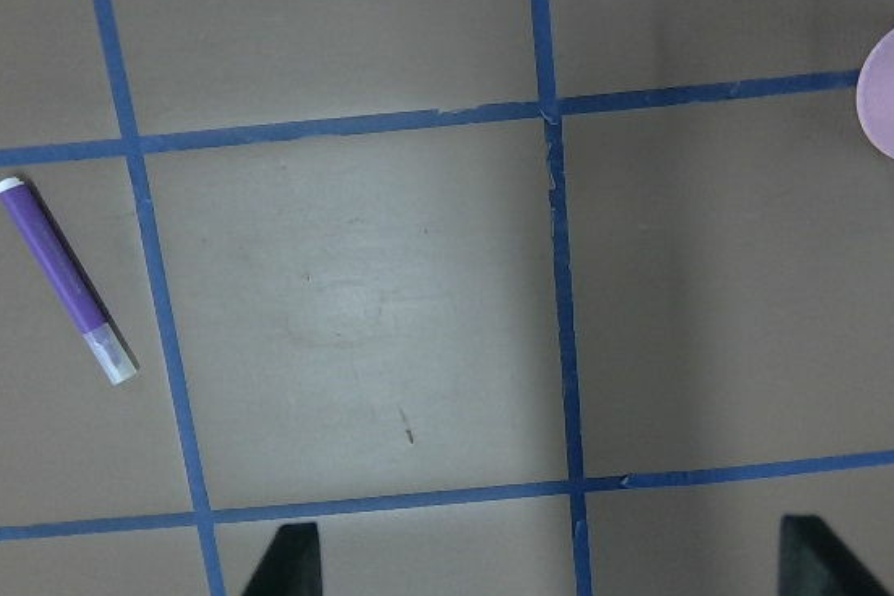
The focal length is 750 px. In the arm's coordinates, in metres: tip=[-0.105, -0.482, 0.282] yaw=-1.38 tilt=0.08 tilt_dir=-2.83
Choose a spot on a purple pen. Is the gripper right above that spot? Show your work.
Purple pen: at (31, 221)
Going straight down, the gripper lands at: (505, 266)
Error right in the image ≈ -0.271 m
Error up in the image ≈ 0.035 m
Image right, in the arm's axes = (cos(yaw), sin(yaw)) = (cos(-1.38), sin(-1.38)) = (0.190, -0.982)
Image up, in the arm's axes = (-sin(yaw), cos(yaw)) = (0.982, 0.190)
Move = error right * image right + error up * image up = -0.271 * (0.190, -0.982) + 0.035 * (0.982, 0.190) = (-0.017, 0.273) m
Goal = tip + move = (-0.105, -0.482) + (-0.017, 0.273) = (-0.122, -0.209) m
Length of the move = sqrt((-0.017)^2 + 0.273^2) = 0.274 m
Lined up (within 0.02 m)? 0.274 >= 0.02, so no
